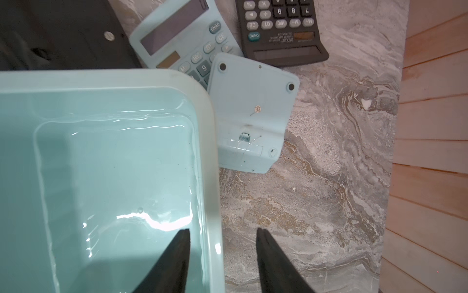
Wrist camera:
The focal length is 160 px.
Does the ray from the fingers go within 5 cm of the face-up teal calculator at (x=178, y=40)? nope
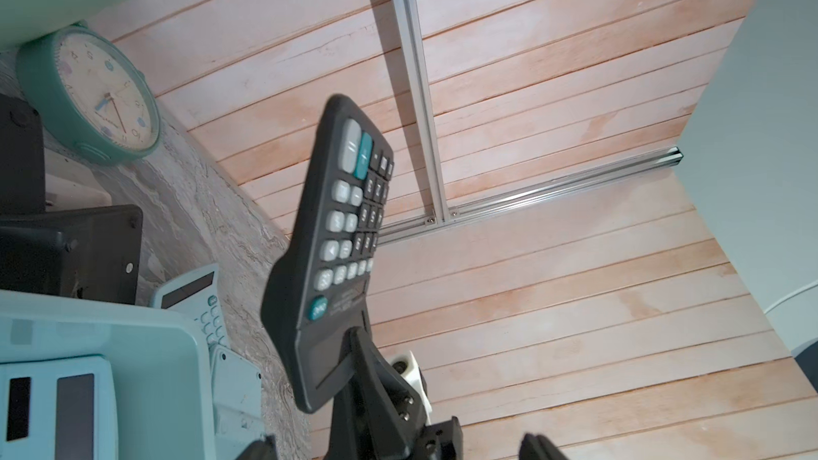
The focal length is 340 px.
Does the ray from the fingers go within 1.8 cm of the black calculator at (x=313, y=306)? nope
